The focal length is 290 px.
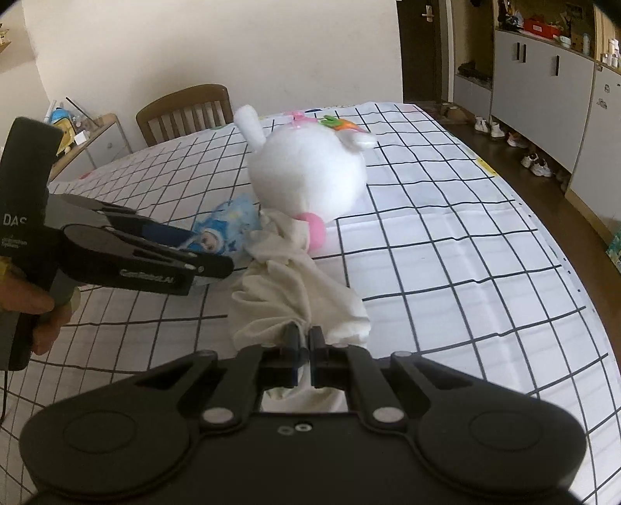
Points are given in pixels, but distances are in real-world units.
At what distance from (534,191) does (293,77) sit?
1581 millimetres

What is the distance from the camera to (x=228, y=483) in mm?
38

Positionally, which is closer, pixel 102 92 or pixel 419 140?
pixel 419 140

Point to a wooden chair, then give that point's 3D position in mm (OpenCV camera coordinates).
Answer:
(186, 113), at (-488, -632, 1006)

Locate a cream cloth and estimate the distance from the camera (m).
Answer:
[295, 280], 0.159 m

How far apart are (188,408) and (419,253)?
0.202 m

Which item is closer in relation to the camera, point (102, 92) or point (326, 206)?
point (326, 206)

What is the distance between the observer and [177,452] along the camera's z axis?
4.2 cm

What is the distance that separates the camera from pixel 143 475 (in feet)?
0.113

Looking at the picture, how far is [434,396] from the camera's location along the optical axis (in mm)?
61

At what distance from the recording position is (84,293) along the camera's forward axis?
252 mm

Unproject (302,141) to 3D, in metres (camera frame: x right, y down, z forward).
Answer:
(-0.002, -0.097, 0.211)

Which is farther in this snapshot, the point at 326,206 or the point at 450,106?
the point at 450,106

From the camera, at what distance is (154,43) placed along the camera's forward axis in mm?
785

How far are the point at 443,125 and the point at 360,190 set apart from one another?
2414 millimetres

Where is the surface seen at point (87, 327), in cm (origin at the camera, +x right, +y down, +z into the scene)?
(-21.1, 5.9, 21.9)

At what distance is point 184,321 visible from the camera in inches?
8.21

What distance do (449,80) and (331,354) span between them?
10.115 ft

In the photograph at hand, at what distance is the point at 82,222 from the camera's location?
0.140m
